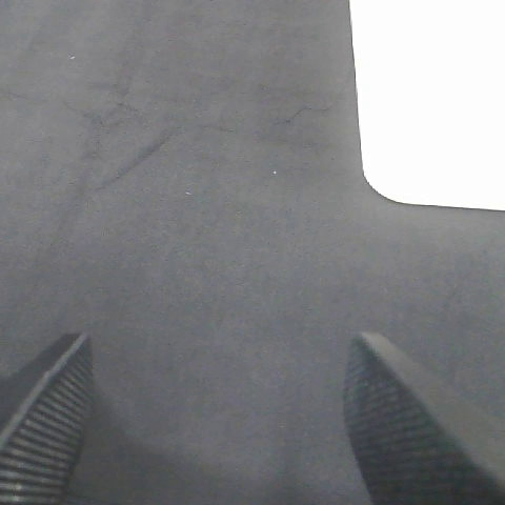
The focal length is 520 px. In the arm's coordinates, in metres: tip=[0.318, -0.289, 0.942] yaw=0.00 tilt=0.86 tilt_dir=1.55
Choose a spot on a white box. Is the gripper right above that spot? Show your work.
White box: pixel (457, 94)
Spot straight below the gripper: (204, 462)
Gap right in the image ≈ 0.223 m
Gap up in the image ≈ 0.300 m
Image right, in the arm's axes = (cos(yaw), sin(yaw)) = (cos(0.00), sin(0.00)) = (1.000, 0.000)
Image up, in the arm's axes = (-sin(yaw), cos(yaw)) = (0.000, 1.000)
Move = gap right × image right + gap up × image up = 0.223 × (1.000, 0.000) + 0.300 × (0.000, 1.000) = (0.223, 0.300) m
Goal = tip + move = (0.318, -0.289) + (0.223, 0.300) = (0.541, 0.011) m
Distance to move = √(0.223² + 0.300²) = 0.374 m
Lined up (within 0.02 m)? 0.374 ≥ 0.02, so no
